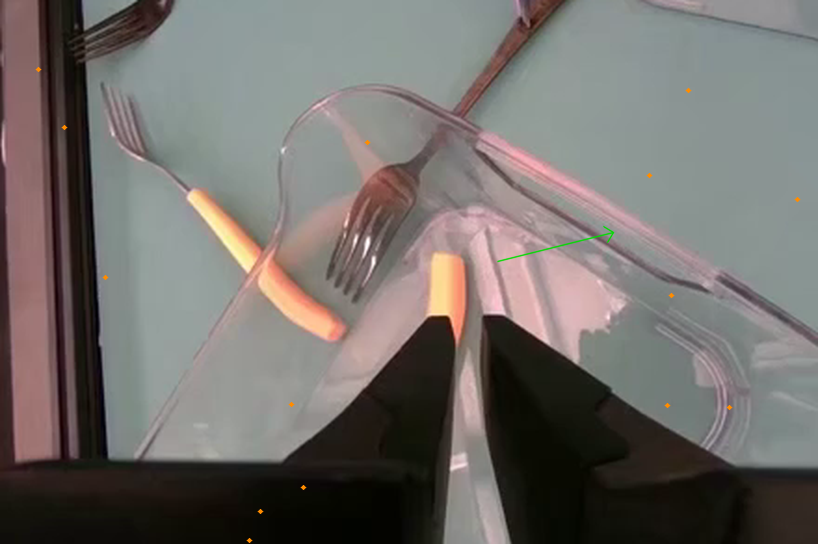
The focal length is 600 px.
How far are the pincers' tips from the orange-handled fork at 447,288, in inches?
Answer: 5.5 inches
